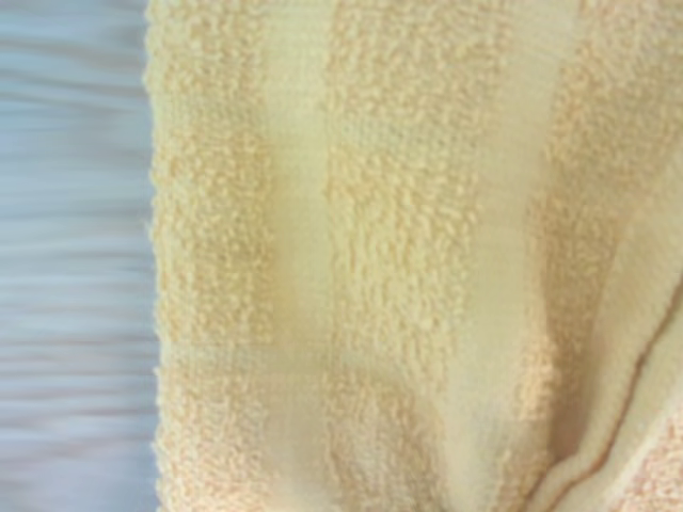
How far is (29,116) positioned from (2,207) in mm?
24

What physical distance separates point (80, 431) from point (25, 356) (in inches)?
0.94

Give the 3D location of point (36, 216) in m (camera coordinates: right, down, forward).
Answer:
(-0.079, -0.011, 0.162)

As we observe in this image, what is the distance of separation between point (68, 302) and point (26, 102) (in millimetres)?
51

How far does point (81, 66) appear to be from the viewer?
0.158 meters

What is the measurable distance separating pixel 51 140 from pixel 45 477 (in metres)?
0.086

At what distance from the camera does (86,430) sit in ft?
0.542

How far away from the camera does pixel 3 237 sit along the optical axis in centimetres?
16.3

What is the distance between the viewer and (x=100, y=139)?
6.28 inches

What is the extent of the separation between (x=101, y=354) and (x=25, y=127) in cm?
6.0

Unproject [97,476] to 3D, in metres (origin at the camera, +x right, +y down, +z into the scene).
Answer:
(-0.065, 0.056, 0.166)

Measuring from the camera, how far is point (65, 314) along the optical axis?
0.537 ft

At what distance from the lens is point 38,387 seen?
165mm

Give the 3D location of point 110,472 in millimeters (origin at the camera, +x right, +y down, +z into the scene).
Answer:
(-62, 55, 166)

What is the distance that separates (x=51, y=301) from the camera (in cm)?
16.4

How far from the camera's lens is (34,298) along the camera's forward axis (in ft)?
0.538

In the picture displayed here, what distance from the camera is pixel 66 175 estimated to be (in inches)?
6.34

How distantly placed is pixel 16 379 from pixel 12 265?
2.9 cm
